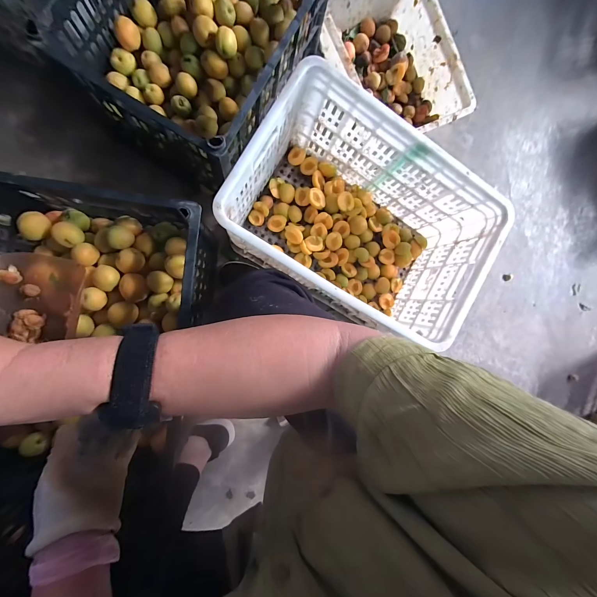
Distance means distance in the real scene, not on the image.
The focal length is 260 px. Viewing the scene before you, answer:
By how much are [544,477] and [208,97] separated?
0.738 meters

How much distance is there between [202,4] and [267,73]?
0.726 ft

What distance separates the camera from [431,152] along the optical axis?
51.6 cm

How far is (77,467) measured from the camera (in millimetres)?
308

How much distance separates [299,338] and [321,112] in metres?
0.573

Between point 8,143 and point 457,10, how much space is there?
1366mm

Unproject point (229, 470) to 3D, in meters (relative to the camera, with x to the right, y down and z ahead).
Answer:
(-0.192, 0.476, 0.727)

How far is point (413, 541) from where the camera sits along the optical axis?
0.138m

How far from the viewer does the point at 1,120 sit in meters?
0.648

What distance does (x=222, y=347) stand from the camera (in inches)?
7.11

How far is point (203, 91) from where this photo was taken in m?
0.556

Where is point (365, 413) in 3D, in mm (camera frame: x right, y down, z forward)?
(43, 74, 169)

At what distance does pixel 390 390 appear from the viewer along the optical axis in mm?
162

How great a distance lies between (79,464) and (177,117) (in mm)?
643

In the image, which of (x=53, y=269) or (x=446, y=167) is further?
(x=446, y=167)

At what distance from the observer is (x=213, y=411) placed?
0.592ft

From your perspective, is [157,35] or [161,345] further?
[157,35]

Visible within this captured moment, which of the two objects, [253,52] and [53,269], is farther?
[253,52]

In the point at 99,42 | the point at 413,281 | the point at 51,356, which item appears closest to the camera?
the point at 51,356

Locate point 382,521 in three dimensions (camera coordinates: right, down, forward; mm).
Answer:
(50, 133, 157)

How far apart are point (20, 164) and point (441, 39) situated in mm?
1094

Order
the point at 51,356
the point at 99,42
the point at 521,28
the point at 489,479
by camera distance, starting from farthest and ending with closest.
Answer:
1. the point at 521,28
2. the point at 99,42
3. the point at 51,356
4. the point at 489,479

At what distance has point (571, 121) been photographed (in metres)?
0.909
